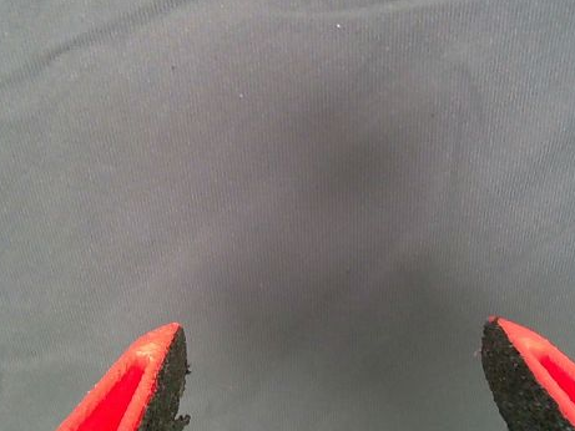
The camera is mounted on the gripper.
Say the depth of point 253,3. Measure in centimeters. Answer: 14.5 centimeters
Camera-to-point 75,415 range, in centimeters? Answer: 7.2 centimeters
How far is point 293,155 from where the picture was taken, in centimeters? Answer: 16.4 centimeters
